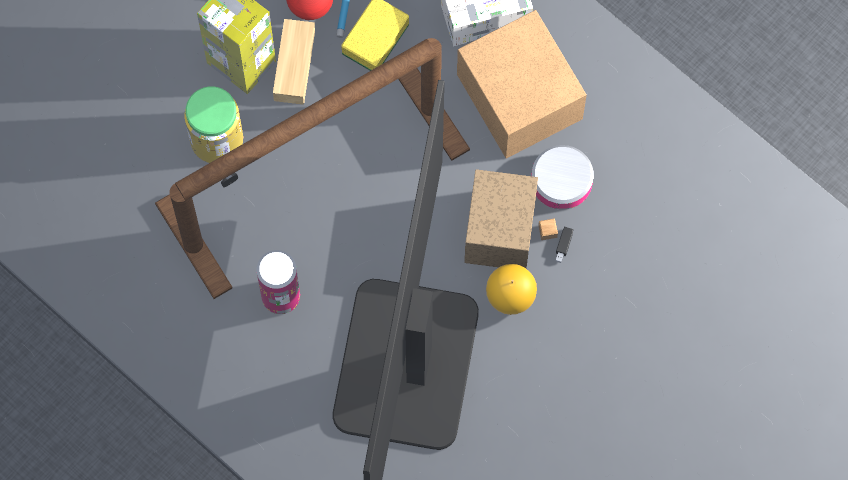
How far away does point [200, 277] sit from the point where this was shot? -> about 12.7 ft
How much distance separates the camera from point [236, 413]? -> about 12.6 ft
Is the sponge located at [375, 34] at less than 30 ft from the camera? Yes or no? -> yes
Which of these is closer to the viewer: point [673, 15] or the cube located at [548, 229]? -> the cube located at [548, 229]
